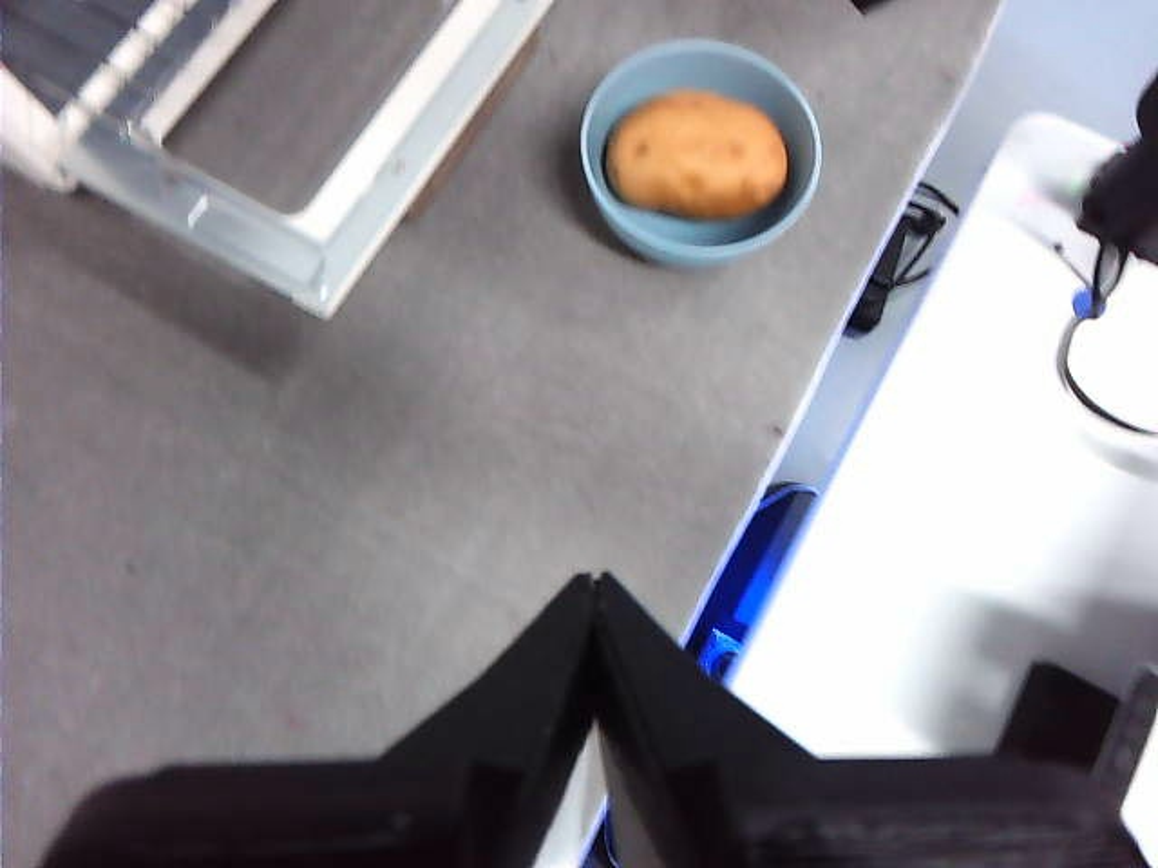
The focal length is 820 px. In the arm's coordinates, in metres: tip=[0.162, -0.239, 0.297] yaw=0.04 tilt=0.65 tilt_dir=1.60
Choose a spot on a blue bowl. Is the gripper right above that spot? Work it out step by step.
Blue bowl: at (701, 64)
Spot straight below the gripper: (593, 667)
Offset right in the image: about 0.058 m
Offset up in the image: about 0.304 m
Image right, in the arm's axes = (cos(yaw), sin(yaw)) = (cos(0.04), sin(0.04)) = (0.999, 0.040)
Image up, in the arm's axes = (-sin(yaw), cos(yaw)) = (-0.040, 0.999)
Move = offset right * image right + offset up * image up = 0.058 * (0.999, 0.040) + 0.304 * (-0.040, 0.999) = (0.046, 0.306) m
Target = tip + move = (0.162, -0.239) + (0.046, 0.306) = (0.208, 0.067) m
Distance to move = sqrt(0.046^2 + 0.306^2) = 0.309 m
Lined up (within 0.02 m)? 0.309 >= 0.02, so no
